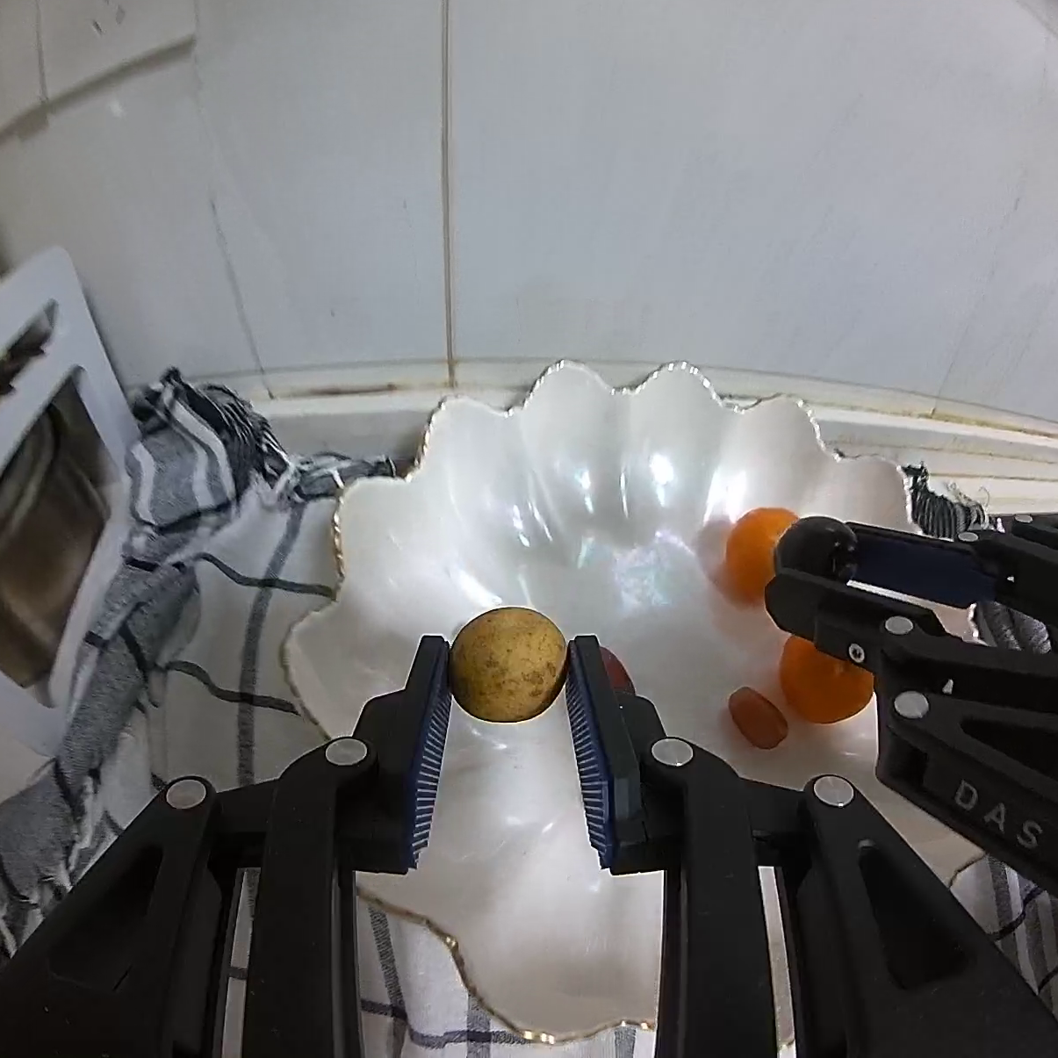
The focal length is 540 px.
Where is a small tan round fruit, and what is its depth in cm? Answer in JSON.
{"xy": [507, 674], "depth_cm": 10.5}
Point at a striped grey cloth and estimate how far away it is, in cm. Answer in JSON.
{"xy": [190, 532], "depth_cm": 23.3}
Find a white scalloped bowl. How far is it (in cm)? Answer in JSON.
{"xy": [514, 462], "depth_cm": 23.8}
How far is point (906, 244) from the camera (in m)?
0.21
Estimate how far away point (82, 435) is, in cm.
21.3
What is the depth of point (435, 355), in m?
0.27
